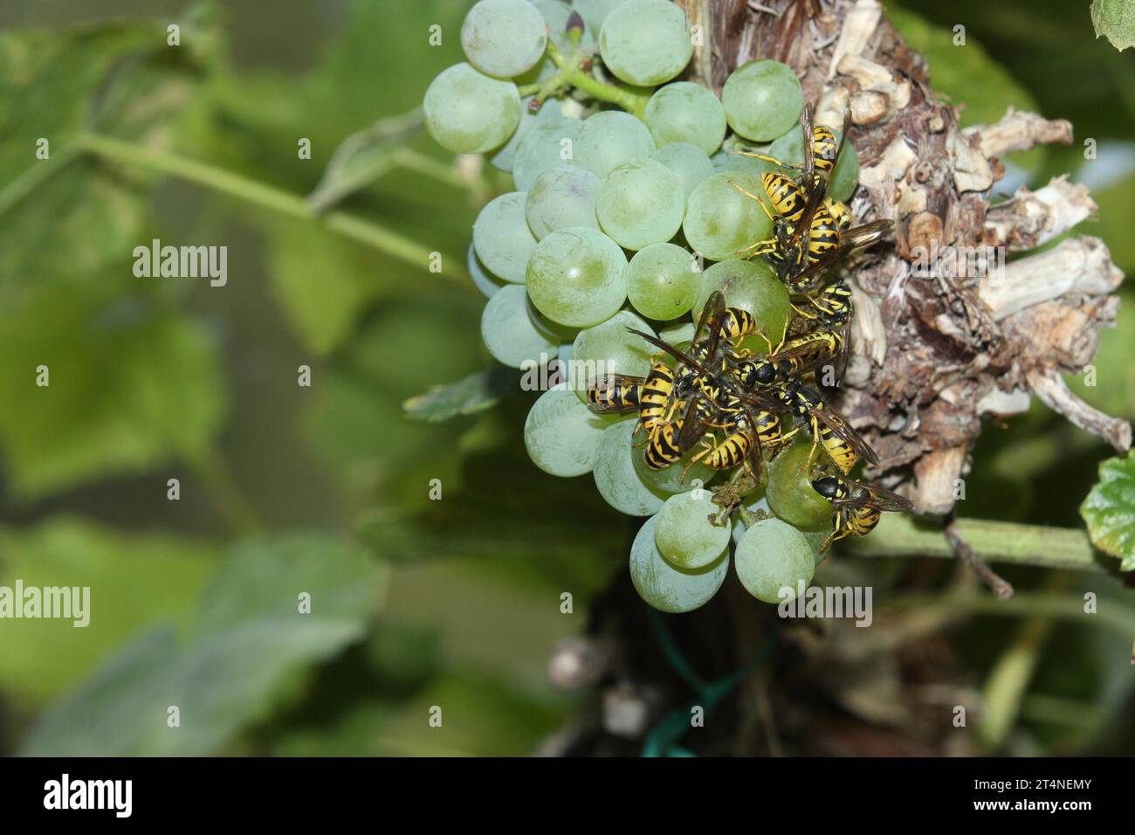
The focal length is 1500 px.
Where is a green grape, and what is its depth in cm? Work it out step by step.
Pixel: (577, 276)
Edge pixels: (536, 248), (621, 306)
Apparent size = √((621 - 536)² + (306 - 248)²) = 103 px
Physical size ≈ 1.3 cm
Depth = focal length · physical size / apparent size = 1500 · 1.3 / 103 = 18.9 cm
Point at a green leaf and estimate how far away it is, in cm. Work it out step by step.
Pixel: (222, 653)
Edge pixels: (24, 752), (371, 565)
Apparent size = √((371 - 24)² + (752 - 565)²) = 394 px
Physical size ≈ 9.2 cm
Depth = focal length · physical size / apparent size = 1500 · 9.2 / 394 = 35.0 cm
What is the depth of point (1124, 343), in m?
0.317
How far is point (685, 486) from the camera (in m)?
0.192
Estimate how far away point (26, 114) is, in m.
0.313
